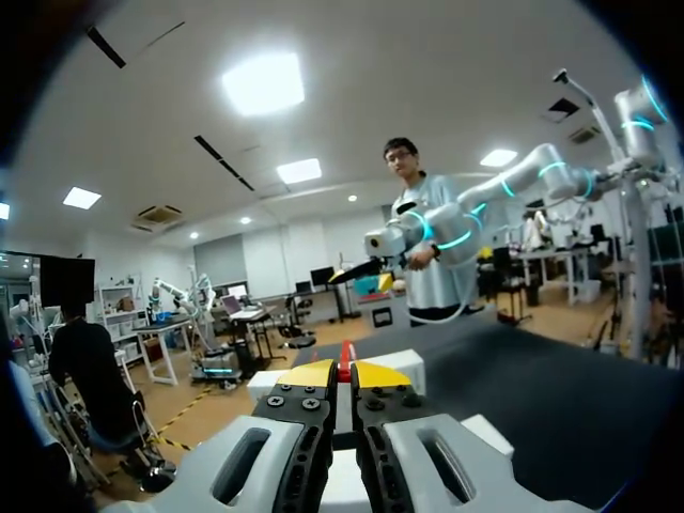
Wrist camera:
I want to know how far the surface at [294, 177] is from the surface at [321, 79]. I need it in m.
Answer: 1.91 metres
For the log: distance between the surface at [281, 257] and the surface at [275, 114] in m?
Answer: 3.62 metres
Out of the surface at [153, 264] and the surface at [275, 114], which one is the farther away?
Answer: the surface at [153, 264]
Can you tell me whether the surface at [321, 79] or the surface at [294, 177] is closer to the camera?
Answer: the surface at [321, 79]
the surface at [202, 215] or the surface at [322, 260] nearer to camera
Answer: the surface at [202, 215]
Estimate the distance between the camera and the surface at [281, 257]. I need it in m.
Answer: 5.05 metres
